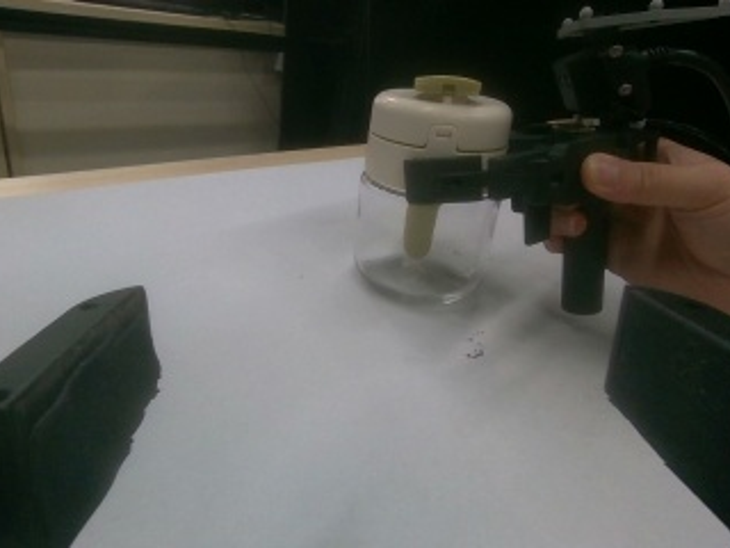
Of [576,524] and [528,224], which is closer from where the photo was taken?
[576,524]

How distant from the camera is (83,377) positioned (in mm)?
66

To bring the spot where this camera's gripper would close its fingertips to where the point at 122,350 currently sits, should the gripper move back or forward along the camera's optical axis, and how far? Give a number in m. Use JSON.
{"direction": "back", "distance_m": 0.037}

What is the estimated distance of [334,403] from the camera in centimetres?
22.1

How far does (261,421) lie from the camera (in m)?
0.203

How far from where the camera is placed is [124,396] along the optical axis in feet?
0.251

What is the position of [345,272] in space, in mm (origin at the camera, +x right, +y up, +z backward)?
(-14, 1, -331)

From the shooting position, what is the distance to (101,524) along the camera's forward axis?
15.1cm

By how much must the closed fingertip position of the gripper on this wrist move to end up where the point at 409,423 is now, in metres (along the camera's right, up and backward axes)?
(0.017, -0.058, -0.104)

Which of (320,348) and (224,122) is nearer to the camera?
(320,348)

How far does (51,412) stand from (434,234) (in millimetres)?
238

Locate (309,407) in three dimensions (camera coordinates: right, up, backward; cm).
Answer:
(-2.5, -5.8, -21.5)

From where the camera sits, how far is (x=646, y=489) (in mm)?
209

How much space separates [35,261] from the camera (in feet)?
0.908

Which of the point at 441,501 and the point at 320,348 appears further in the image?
the point at 320,348

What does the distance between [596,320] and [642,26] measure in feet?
0.575

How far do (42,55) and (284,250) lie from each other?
1.306m

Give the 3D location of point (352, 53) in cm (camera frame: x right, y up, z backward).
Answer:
(-4.0, 66.2, -148.7)

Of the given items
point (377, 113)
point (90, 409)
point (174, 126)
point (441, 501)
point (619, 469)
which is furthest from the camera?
point (174, 126)

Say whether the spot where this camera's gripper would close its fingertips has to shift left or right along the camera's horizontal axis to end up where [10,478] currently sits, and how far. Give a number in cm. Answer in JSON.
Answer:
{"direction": "left", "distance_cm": 4.3}

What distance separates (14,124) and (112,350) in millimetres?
1526

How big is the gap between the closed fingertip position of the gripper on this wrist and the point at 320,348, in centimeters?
14.5

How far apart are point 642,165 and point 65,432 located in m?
0.253

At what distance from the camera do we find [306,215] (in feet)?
1.336

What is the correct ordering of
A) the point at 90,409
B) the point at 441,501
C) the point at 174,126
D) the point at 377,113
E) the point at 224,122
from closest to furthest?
1. the point at 90,409
2. the point at 441,501
3. the point at 377,113
4. the point at 174,126
5. the point at 224,122

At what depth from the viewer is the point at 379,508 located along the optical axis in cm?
17.8

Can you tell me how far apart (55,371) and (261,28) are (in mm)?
1755
